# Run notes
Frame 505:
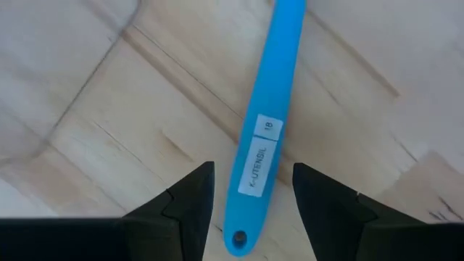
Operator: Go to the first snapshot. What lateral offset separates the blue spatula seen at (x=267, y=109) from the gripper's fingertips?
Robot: 6 mm right
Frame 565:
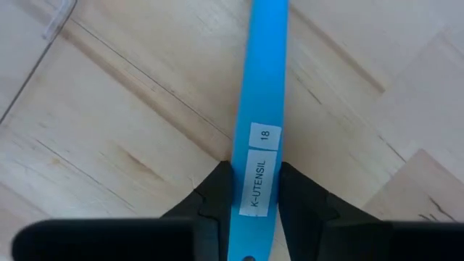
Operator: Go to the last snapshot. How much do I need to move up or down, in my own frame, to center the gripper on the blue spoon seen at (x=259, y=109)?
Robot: 31 mm up
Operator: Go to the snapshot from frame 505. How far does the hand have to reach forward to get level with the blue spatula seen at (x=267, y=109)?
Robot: 11 mm
